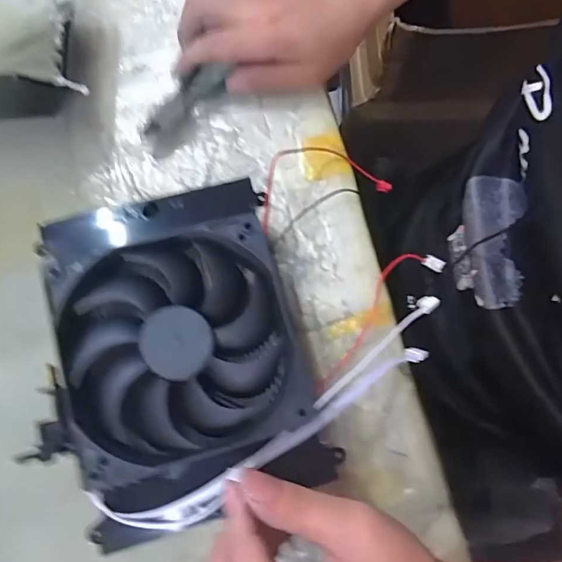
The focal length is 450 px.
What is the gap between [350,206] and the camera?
0.337 meters

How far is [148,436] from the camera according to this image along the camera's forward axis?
225mm

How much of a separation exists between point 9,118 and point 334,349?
0.316m

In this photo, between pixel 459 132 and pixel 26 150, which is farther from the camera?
pixel 459 132

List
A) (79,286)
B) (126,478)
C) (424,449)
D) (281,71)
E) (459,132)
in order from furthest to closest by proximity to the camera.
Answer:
1. (459,132)
2. (281,71)
3. (424,449)
4. (79,286)
5. (126,478)

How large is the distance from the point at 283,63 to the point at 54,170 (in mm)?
194

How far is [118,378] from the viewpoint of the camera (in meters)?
0.235

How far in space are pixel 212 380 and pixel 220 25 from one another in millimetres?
253

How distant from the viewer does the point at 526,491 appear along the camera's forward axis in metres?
0.519

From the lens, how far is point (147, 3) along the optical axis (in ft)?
1.275

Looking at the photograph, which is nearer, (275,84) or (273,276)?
(273,276)

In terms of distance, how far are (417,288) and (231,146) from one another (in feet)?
0.634

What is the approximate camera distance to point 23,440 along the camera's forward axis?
306 millimetres

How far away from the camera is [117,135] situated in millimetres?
356

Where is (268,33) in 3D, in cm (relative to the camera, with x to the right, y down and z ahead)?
(-0.9, -17.3, 32.0)

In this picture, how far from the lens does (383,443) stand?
0.298 meters

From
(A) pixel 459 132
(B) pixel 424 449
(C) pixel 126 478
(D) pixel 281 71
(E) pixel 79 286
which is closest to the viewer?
(C) pixel 126 478

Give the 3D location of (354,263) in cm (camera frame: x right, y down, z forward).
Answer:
(5.4, -1.2, 32.9)

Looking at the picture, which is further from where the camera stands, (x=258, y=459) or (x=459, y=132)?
(x=459, y=132)

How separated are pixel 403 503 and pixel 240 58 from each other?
331mm

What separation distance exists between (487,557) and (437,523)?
0.214 meters

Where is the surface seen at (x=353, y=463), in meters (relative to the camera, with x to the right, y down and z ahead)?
(0.048, 0.122, 0.294)

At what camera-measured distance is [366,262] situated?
1.083 ft
